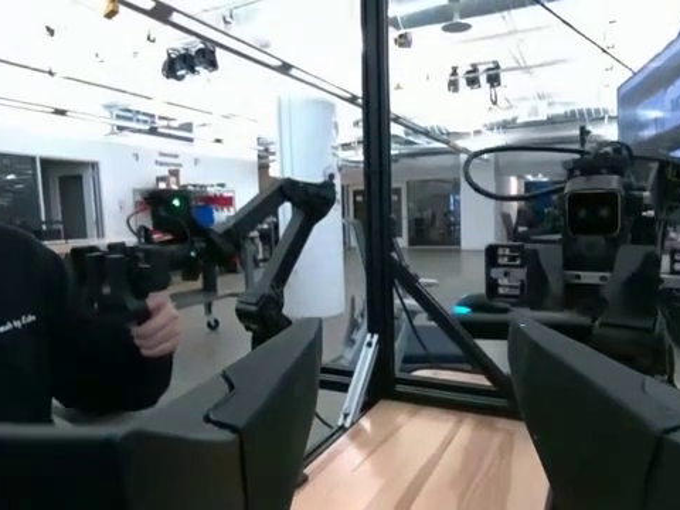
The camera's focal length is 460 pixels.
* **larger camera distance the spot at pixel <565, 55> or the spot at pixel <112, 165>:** The spot at pixel <112, 165>
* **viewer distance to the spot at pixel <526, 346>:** 9cm
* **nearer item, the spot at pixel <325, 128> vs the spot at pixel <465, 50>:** The spot at pixel <325, 128>
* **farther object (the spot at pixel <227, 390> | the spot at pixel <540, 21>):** The spot at pixel <540, 21>
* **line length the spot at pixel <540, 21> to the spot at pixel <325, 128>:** 229cm
